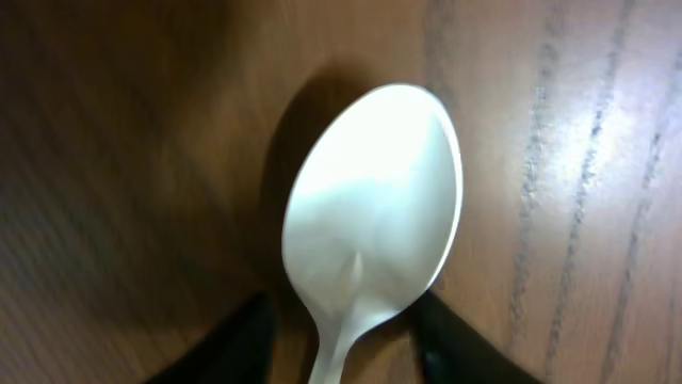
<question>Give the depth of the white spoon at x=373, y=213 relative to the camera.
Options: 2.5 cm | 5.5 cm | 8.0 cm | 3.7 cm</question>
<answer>8.0 cm</answer>
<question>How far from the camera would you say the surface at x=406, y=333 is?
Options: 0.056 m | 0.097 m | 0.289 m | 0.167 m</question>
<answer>0.097 m</answer>
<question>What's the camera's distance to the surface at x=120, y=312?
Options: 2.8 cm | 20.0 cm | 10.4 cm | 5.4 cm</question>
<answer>10.4 cm</answer>
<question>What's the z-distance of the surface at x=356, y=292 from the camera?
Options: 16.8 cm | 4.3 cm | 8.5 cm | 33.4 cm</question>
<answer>8.5 cm</answer>
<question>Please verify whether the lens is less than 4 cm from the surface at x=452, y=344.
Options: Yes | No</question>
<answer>No</answer>
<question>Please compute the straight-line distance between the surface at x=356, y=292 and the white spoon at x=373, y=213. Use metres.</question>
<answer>0.021 m</answer>
